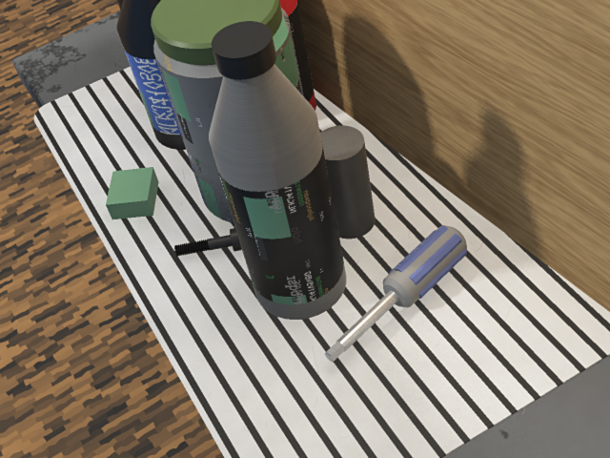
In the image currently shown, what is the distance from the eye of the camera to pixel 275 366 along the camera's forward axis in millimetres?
530

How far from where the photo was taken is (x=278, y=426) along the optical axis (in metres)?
0.50

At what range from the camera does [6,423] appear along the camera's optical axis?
54.54 inches

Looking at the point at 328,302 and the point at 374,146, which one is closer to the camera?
the point at 328,302

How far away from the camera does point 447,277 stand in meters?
0.56

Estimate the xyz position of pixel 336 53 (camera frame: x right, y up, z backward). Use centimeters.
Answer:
(2.3, 12.4, -63.8)

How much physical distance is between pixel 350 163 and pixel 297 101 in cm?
9.2

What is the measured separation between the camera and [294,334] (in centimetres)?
54.4

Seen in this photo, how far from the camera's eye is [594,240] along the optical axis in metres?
0.50

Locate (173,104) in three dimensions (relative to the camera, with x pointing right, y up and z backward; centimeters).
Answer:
(-8.0, 7.6, -55.3)

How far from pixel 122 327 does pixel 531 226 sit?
41.20 inches

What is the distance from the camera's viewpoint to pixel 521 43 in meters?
0.46

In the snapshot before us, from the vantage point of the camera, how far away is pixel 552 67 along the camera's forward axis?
0.45 meters

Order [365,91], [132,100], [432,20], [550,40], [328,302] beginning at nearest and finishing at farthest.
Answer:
1. [550,40]
2. [432,20]
3. [328,302]
4. [365,91]
5. [132,100]

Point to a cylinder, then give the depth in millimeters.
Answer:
(349, 180), 552 millimeters

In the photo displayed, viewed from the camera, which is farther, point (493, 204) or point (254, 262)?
point (493, 204)

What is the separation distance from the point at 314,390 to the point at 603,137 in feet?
0.69

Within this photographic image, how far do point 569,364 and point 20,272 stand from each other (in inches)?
50.42

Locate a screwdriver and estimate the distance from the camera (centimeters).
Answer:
(410, 281), 53.0 centimeters
